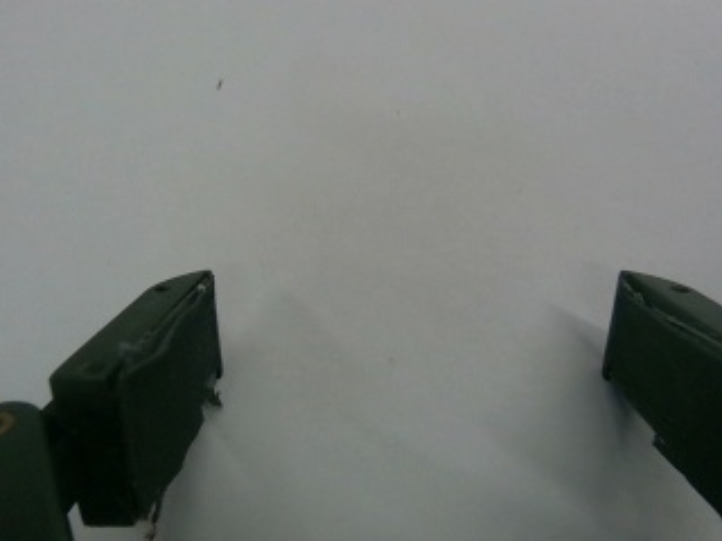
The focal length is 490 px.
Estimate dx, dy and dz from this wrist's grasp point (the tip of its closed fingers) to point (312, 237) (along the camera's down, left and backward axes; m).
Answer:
(-0.016, 0.023, -0.005)

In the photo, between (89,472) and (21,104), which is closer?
(89,472)

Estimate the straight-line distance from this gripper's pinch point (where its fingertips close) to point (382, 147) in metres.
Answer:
0.05

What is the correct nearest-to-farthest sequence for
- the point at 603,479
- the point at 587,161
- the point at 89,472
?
the point at 89,472, the point at 603,479, the point at 587,161

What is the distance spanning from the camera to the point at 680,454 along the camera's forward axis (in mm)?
69

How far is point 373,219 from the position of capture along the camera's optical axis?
0.12 meters

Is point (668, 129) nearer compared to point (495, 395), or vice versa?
point (495, 395)

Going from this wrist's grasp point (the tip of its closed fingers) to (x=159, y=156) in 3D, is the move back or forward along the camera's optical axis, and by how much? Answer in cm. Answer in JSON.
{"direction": "forward", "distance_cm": 1.8}

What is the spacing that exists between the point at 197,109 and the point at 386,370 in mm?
92

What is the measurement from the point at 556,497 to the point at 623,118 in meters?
0.10

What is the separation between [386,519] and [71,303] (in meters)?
0.08

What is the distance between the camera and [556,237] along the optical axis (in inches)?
4.58

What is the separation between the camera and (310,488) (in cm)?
9.1

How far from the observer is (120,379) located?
63 mm

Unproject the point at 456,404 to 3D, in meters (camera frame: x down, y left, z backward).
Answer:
(0.027, -0.019, -0.098)

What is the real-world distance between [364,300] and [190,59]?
0.10 m

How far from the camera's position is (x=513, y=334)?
0.344ft

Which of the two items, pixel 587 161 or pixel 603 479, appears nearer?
pixel 603 479

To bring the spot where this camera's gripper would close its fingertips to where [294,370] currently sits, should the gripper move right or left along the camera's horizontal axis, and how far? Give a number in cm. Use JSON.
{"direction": "left", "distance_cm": 2.5}

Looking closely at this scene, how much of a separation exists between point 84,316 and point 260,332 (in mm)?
40

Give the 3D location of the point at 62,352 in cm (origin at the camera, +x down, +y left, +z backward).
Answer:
(1.8, 6.3, -10.5)

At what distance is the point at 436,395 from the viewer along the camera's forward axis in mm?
99

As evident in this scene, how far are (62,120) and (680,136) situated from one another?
172mm

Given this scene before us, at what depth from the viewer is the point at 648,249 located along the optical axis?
0.12 meters

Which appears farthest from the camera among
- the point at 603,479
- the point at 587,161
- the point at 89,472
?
the point at 587,161

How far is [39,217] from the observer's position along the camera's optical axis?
0.12 metres

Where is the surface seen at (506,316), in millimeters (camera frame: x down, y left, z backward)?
(10, -32, -107)
